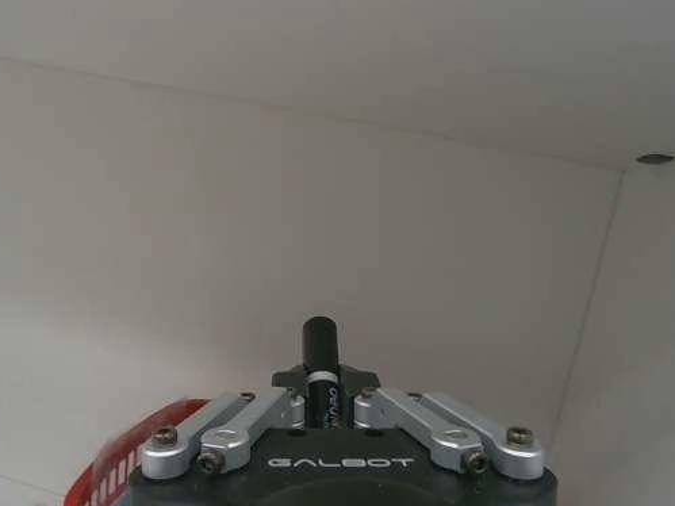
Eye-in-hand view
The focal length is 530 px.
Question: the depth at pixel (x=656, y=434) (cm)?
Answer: ~24.9cm

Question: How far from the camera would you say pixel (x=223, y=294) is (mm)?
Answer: ~380mm

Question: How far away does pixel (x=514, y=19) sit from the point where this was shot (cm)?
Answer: ~16.4cm

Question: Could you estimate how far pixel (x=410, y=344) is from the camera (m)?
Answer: ~0.369m

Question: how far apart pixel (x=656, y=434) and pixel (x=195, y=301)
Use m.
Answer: ~0.285m

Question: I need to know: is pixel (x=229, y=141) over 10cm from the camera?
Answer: yes

